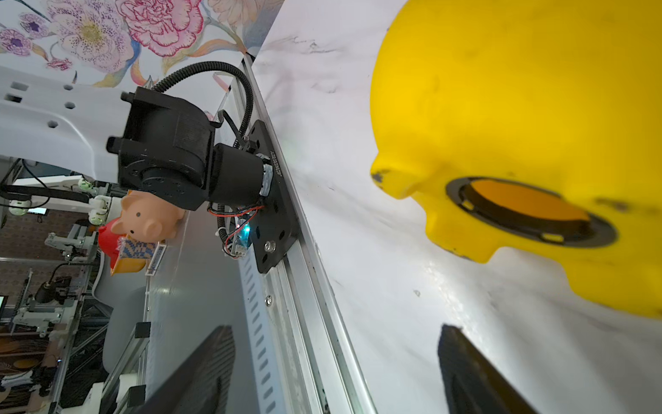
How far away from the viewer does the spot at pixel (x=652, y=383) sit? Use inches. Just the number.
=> 4
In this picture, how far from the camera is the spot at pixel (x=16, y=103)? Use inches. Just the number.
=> 7
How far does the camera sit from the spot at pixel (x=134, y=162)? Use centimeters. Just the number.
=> 23
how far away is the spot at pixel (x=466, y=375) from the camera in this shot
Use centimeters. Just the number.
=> 8
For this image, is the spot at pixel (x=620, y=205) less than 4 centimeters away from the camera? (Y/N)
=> N
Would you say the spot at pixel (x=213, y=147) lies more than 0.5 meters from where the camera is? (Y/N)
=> N
